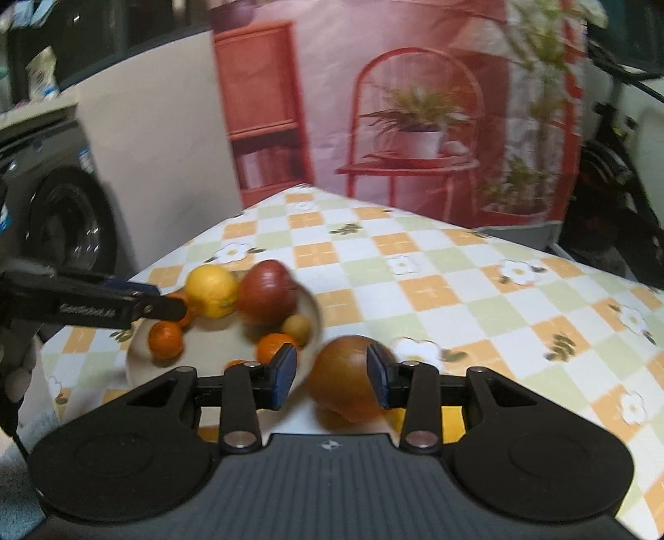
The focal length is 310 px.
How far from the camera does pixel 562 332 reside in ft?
0.82

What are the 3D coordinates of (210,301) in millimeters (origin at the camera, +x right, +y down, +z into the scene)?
(-114, 27, 278)

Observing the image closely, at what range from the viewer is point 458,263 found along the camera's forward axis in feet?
1.20

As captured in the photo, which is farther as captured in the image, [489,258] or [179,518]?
[489,258]

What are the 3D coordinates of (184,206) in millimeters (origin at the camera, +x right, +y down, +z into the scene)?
(-583, -266, 1116)

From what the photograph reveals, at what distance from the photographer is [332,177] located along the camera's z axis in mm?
830

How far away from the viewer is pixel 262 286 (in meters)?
0.26

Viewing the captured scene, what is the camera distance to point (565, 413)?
0.172 feet

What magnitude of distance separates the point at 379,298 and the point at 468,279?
110 millimetres

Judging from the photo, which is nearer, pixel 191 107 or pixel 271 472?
pixel 271 472

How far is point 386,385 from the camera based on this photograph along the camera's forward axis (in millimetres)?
97

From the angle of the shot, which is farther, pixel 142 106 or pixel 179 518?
pixel 142 106

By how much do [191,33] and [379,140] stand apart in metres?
0.78

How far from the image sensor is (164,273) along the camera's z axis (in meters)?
0.40

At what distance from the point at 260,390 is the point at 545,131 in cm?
116.9

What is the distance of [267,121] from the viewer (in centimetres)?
71.1

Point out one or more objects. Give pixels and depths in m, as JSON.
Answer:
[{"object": "plate", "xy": [138, 353], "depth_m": 0.250}, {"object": "brownish-red apple", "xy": [346, 376], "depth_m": 0.187}, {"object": "counter", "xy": [477, 290], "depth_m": 0.319}]

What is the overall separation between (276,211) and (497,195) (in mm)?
796
